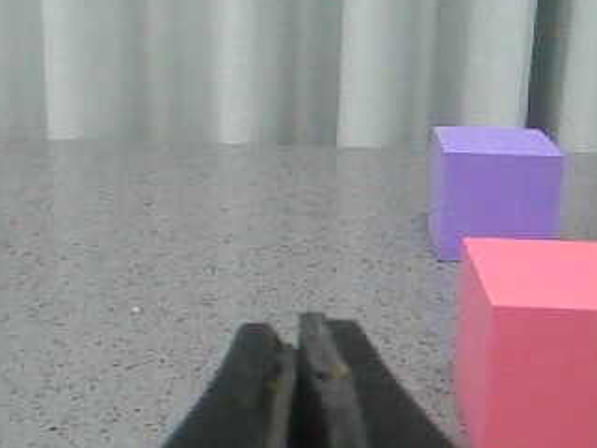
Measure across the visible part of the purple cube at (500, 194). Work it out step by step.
Real size ≈ 6.5 cm
Endpoints: (432, 194), (560, 194)
Size in pixels = 560 − 432 = 128 px
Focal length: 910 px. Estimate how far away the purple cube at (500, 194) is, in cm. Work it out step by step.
Depth = focal length × real size ÷ size in pixels = 910 × 6.5 ÷ 128 = 46.2 cm
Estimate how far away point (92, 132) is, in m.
0.734
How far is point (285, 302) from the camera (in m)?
0.427
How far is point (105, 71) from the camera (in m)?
0.726
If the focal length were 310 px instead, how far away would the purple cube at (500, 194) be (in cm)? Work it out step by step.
Depth = focal length × real size ÷ size in pixels = 310 × 6.5 ÷ 128 = 15.7 cm
